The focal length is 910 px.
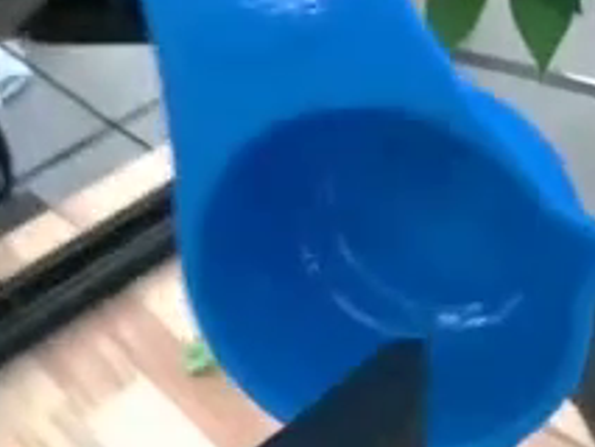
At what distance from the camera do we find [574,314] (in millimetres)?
133

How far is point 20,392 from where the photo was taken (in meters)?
0.647

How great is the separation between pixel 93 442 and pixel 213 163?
47.2 centimetres

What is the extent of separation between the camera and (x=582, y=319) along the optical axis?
132mm

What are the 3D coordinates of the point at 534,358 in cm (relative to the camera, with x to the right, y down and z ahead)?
(3.8, 2.2, 14.1)

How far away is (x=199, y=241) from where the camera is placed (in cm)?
15.0

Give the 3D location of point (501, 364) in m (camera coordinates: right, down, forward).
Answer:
(0.034, 0.024, 0.147)

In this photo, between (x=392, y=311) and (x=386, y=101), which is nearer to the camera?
(x=386, y=101)

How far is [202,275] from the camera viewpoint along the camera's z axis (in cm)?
15.3

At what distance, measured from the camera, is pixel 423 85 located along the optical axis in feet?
0.422

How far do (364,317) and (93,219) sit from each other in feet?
2.131

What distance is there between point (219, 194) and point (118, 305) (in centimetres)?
56.3

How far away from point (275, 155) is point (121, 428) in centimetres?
46.9

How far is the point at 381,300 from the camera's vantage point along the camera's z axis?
0.163 m

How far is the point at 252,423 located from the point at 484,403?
416mm

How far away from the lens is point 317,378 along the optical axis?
0.530ft

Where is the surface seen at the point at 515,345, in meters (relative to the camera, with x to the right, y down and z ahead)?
(0.036, 0.020, 0.146)

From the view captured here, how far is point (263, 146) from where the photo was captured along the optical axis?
144 millimetres

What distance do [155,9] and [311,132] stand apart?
0.030 m
